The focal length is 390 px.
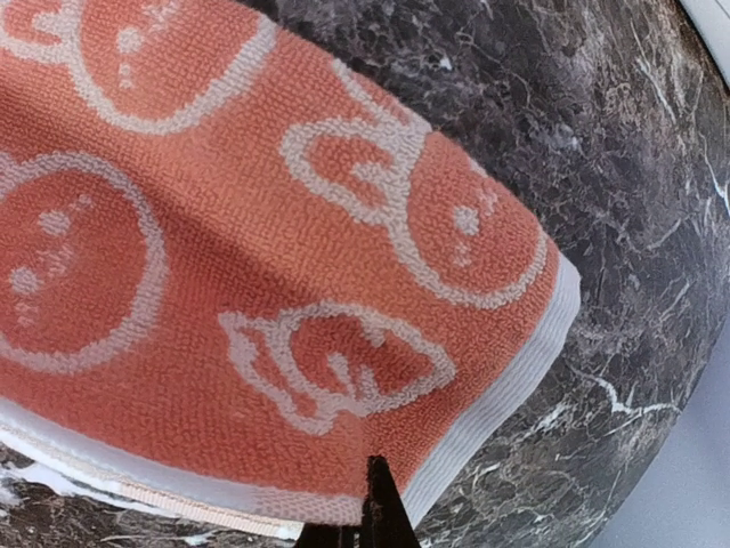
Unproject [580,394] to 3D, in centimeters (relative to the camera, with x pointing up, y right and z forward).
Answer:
(-5.9, 11.1, 16.5)

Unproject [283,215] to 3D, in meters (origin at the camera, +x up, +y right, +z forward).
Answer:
(0.012, -0.014, 0.076)

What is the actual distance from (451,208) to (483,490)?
0.469 ft

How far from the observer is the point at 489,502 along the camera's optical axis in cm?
16.5

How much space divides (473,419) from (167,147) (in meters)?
0.10

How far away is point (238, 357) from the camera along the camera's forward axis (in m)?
0.07

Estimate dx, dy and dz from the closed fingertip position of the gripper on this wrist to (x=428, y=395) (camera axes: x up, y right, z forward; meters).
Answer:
(0.021, 0.019, 0.003)

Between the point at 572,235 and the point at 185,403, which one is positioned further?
the point at 572,235

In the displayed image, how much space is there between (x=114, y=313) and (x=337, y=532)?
0.190 feet

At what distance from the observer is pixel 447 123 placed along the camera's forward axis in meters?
0.10

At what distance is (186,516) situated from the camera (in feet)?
0.36

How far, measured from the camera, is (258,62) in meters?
0.07

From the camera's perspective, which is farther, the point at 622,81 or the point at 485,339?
the point at 622,81

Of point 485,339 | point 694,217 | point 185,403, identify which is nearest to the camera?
point 185,403

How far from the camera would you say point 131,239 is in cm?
6.7

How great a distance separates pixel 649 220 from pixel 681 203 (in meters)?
0.04

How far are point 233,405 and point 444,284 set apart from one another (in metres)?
0.05

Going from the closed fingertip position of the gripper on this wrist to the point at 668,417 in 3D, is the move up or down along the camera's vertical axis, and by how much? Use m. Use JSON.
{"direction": "down", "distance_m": 0.066}

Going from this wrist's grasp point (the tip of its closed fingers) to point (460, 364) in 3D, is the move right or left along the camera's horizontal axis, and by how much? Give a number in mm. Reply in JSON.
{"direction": "right", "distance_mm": 27}

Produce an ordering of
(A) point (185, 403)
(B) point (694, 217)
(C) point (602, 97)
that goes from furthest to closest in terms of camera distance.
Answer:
(B) point (694, 217)
(C) point (602, 97)
(A) point (185, 403)

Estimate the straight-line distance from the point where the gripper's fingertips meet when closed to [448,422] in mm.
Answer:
29

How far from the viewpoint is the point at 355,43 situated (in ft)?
0.29

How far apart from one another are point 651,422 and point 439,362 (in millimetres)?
256

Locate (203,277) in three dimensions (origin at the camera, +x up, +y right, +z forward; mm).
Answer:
(-1, -30, 73)

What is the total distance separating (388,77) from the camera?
95 millimetres

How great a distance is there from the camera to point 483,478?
15.6 cm
